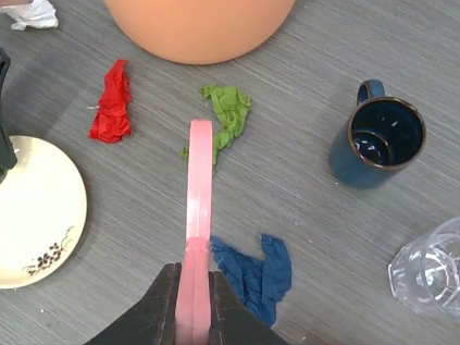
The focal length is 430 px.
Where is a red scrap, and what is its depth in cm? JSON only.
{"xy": [111, 126], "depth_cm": 42.1}
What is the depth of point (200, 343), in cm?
10.3
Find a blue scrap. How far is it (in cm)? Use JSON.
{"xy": [261, 282], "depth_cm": 39.3}
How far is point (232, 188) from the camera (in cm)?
42.1
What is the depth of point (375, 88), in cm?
36.0
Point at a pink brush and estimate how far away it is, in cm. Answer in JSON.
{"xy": [191, 344], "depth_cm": 10.3}
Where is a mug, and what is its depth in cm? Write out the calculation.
Position in the image: (380, 140)
Opposite edges: (358, 187), (400, 99)
Size in the image = √((400 - 358)² + (187 - 99)²) = 98 px
Physical size ≈ 8.4 cm
Depth = focal length × physical size / size in the image = 430 × 8.4 / 98 = 36.9 cm
